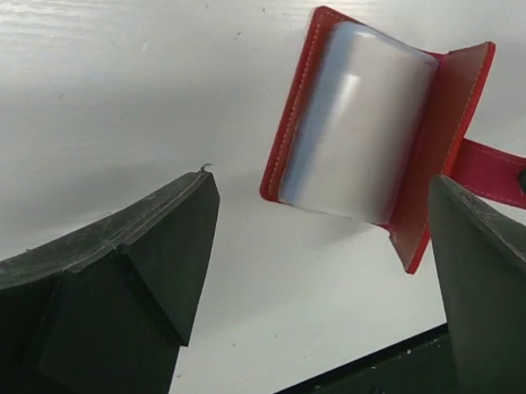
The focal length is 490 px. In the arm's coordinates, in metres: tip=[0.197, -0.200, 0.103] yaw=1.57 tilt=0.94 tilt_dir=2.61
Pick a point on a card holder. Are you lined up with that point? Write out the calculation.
Card holder: pixel (377, 118)
Where the gripper would land if lowered straight down: (208, 143)
Error right in the image ≈ 0.085 m
Error up in the image ≈ 0.009 m
Image right, in the arm's axes = (cos(yaw), sin(yaw)) = (cos(1.57), sin(1.57)) = (0.001, 1.000)
Image up, in the arm's axes = (-sin(yaw), cos(yaw)) = (-1.000, 0.001)
Move = error right × image right + error up × image up = 0.085 × (0.001, 1.000) + 0.009 × (-1.000, 0.001) = (-0.009, 0.085) m
Goal = tip + move = (0.197, -0.200) + (-0.009, 0.085) = (0.188, -0.115) m
Distance to move = √((-0.009)² + 0.085²) = 0.085 m
Lined up (within 0.02 m)? 0.085 ≥ 0.02, so no
